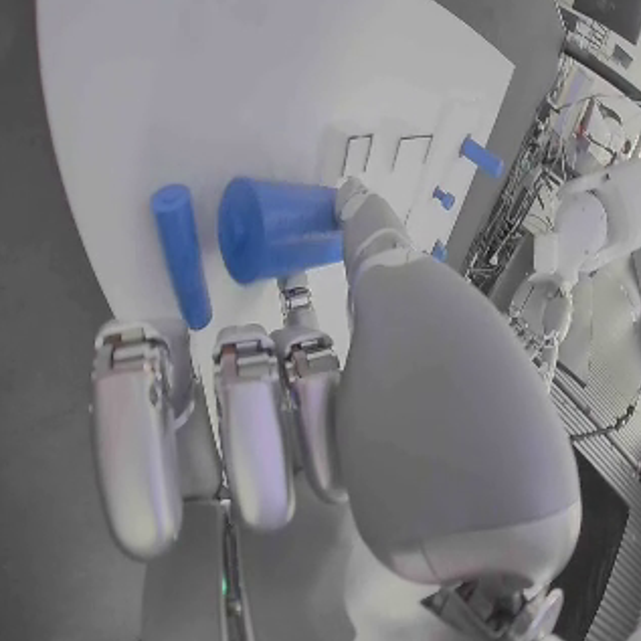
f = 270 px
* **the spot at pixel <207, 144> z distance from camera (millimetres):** 88
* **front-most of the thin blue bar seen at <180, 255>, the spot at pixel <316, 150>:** thin blue bar seen at <180, 255>
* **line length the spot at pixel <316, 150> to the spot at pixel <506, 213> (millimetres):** 711
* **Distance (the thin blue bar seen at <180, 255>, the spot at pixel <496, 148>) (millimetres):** 436
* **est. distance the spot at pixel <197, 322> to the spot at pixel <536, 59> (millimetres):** 507
